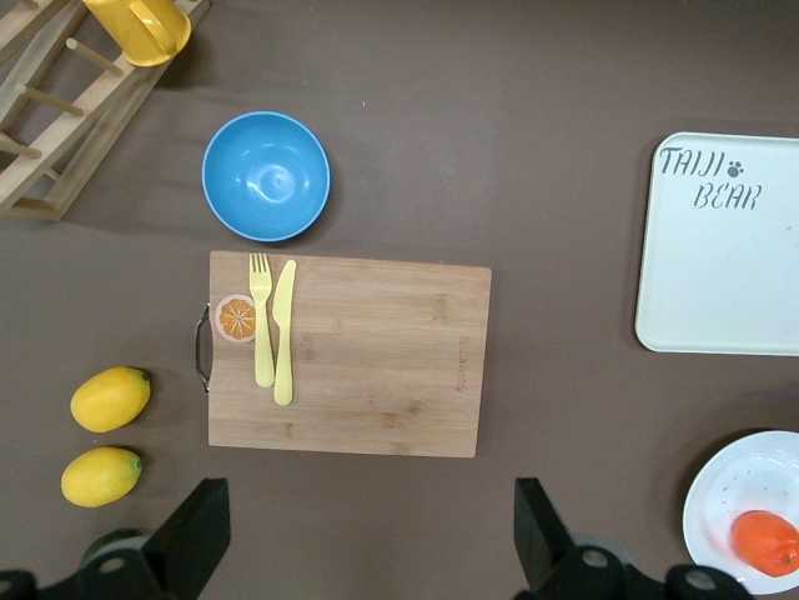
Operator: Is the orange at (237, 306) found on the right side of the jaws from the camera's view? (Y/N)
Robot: N
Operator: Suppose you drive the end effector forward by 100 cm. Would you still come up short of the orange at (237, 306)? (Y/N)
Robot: N
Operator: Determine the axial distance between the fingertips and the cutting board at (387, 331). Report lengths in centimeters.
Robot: 41.8
